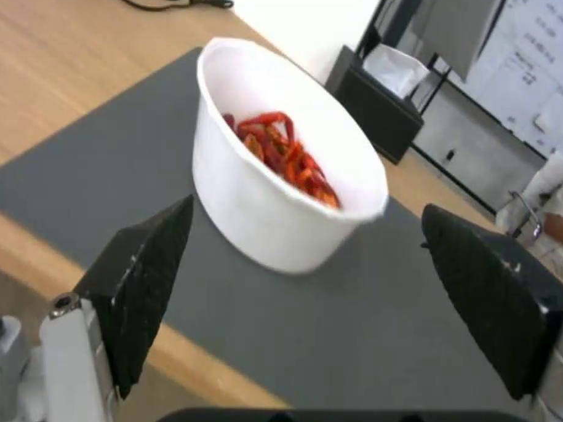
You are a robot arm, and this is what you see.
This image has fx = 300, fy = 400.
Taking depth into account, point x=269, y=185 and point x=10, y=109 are 24.2 cm apart.
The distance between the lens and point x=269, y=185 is 24.7 cm.
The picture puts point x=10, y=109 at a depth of 27.0 cm.
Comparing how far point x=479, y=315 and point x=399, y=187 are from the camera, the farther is point x=399, y=187.
